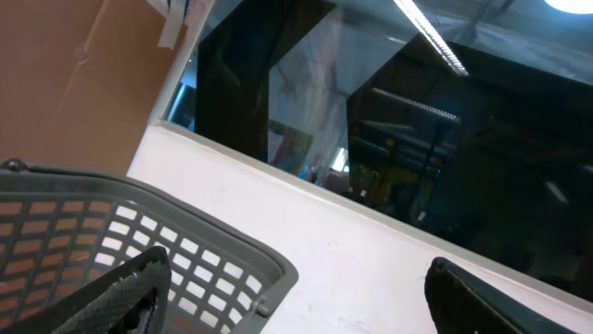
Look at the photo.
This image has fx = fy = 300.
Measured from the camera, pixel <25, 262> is 33.4cm away.
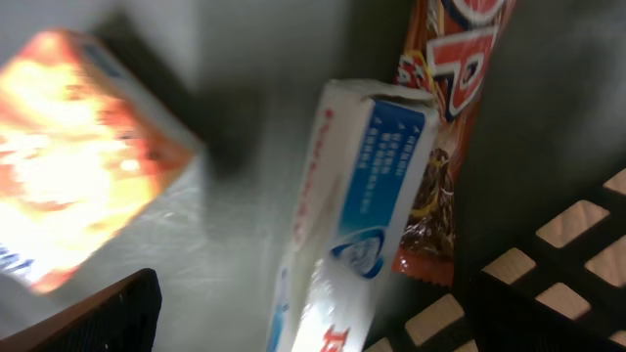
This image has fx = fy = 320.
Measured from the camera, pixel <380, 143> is 8.4cm away.
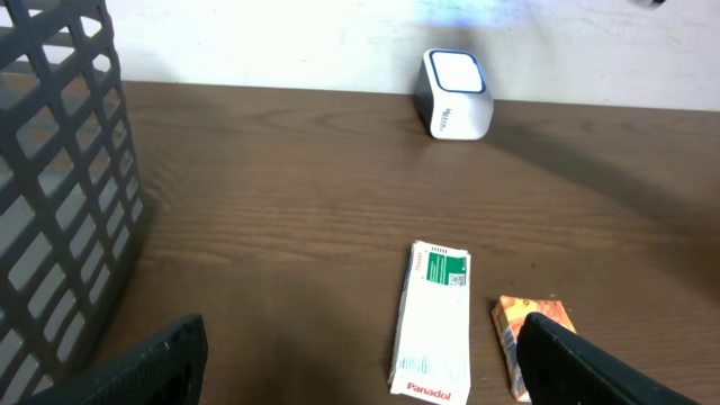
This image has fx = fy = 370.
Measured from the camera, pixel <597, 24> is 57.5cm away.
